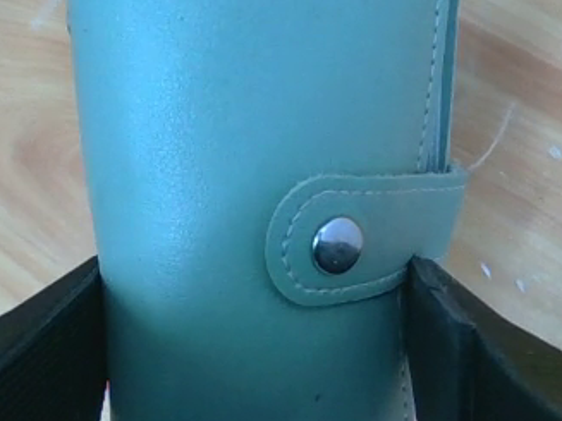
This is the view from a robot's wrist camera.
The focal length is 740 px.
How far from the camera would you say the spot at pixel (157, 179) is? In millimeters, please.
119
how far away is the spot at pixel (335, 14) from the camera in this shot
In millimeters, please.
120
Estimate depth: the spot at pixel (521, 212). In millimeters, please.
218
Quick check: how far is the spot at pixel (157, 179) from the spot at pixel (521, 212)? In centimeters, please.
13.5
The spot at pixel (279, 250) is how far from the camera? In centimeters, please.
11.9
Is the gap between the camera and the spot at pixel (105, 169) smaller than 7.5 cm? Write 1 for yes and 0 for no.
0
